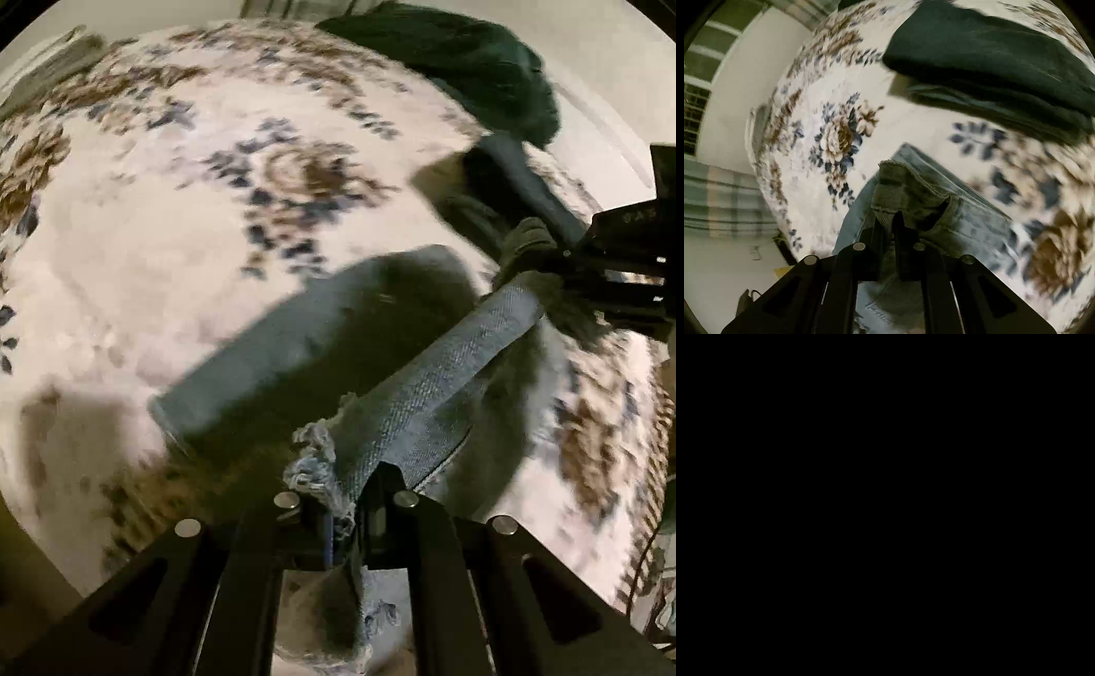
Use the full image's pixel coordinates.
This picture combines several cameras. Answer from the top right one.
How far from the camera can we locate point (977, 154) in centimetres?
19.0

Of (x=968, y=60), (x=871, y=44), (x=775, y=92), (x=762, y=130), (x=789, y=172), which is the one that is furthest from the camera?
(x=775, y=92)

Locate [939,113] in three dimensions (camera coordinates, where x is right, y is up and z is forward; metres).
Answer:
(0.081, 0.095, 0.226)

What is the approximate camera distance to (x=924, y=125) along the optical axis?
9.32 inches

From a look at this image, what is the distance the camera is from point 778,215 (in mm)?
489

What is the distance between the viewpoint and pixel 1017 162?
0.519ft

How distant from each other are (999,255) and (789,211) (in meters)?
0.54

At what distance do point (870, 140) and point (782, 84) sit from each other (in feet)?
3.01

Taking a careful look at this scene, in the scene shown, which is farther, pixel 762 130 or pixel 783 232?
pixel 762 130

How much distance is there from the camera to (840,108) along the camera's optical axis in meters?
0.35

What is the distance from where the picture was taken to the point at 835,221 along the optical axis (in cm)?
31.0

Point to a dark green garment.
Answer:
[992, 58]

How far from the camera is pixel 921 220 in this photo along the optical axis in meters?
0.13

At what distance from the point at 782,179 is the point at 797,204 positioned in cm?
14.0

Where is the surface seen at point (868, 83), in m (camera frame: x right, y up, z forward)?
(-0.045, 0.203, 0.316)

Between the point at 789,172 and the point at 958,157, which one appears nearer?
the point at 958,157

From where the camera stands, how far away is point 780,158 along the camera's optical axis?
495mm

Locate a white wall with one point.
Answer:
(743, 102)

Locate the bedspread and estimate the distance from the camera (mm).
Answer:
(827,107), 378 mm

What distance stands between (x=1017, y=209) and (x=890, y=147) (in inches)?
8.62
